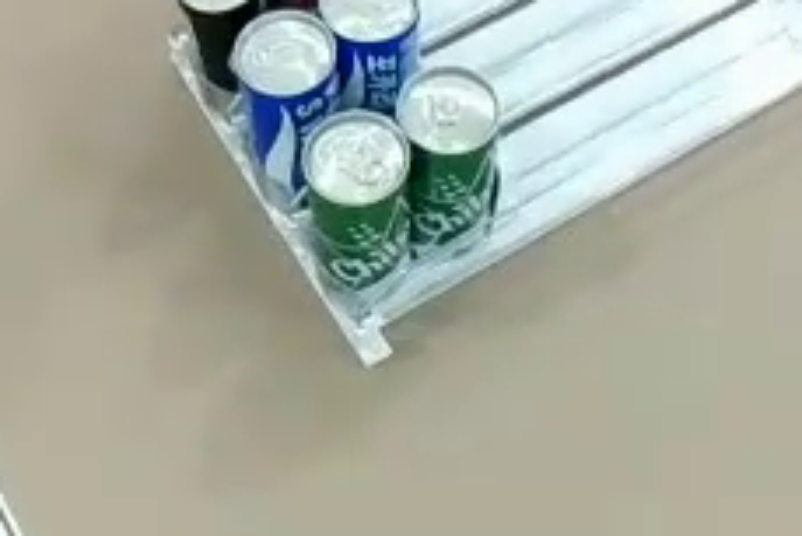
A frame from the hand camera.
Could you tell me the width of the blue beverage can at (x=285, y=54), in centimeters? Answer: 4.7 cm
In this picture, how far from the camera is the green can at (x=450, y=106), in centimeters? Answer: 61.7 cm
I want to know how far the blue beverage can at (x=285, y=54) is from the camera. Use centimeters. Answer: 62.5 cm
